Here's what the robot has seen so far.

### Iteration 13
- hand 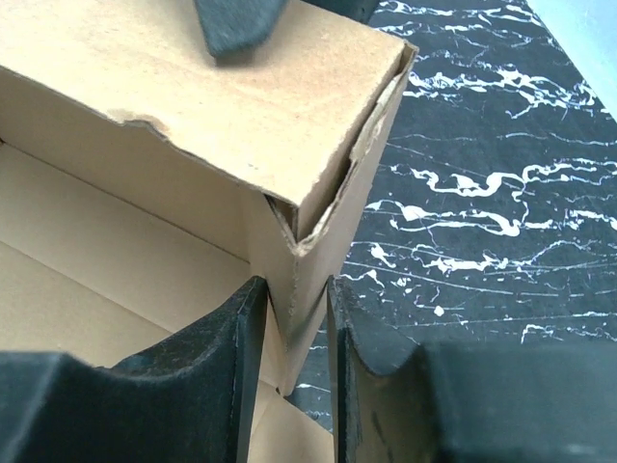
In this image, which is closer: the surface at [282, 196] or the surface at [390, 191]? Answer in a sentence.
Of the two, the surface at [282, 196] and the surface at [390, 191], the one nearest the camera is the surface at [282, 196].

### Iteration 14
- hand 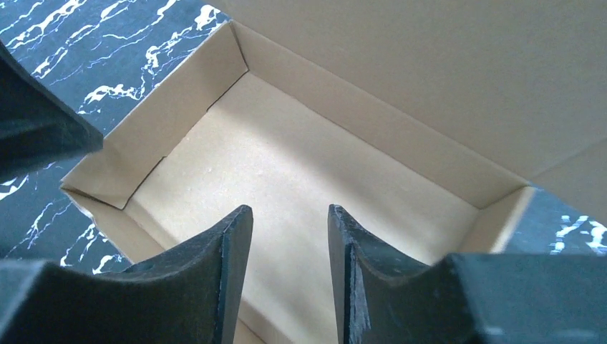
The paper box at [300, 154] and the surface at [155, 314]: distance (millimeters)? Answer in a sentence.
The paper box at [300, 154] and the surface at [155, 314] are 224 mm apart.

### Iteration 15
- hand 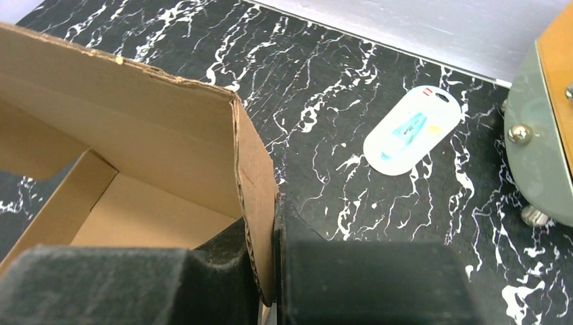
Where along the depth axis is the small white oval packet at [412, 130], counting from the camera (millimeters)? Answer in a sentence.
The range from the camera to the small white oval packet at [412, 130] is 381 mm.
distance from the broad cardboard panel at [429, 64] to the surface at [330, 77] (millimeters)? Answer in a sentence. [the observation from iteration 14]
As the crow flies, the broad cardboard panel at [429, 64] to the surface at [330, 77] is 86 mm.
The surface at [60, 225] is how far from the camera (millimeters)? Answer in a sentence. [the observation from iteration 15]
The distance between the lens and the surface at [60, 225] is 322 mm.
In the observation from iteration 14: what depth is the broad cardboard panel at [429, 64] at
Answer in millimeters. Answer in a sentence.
Relative to the camera, the broad cardboard panel at [429, 64] sits at a depth of 157 mm.
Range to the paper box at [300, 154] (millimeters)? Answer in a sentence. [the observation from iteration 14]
As far as I can tell, the paper box at [300, 154] is 274 mm from the camera.
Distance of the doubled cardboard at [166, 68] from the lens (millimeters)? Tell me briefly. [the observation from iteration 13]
The depth of the doubled cardboard at [166, 68] is 89 mm.
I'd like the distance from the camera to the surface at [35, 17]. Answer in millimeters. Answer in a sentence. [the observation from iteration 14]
Relative to the camera, the surface at [35, 17] sits at a depth of 382 mm.
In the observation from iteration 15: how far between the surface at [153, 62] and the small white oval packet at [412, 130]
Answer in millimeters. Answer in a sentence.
From the surface at [153, 62] to the small white oval packet at [412, 130] it is 409 mm.
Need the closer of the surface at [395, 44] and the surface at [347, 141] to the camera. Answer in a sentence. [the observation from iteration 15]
Of the surface at [395, 44] and the surface at [347, 141], nearest the camera position is the surface at [347, 141].
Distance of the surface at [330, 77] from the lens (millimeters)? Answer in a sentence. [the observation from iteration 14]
The estimated depth of the surface at [330, 77] from the camera is 228 mm.
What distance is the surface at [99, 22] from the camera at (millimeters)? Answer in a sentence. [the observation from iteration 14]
As far as I can tell, the surface at [99, 22] is 368 mm from the camera.
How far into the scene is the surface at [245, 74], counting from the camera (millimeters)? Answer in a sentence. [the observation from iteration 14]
The surface at [245, 74] appears at a camera distance of 313 mm.
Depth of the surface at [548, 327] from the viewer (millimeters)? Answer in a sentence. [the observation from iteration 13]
The distance between the lens and the surface at [548, 327] is 273 mm.
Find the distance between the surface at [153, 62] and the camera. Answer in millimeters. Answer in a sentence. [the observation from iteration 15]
Measured from the camera, the surface at [153, 62] is 472 mm away.
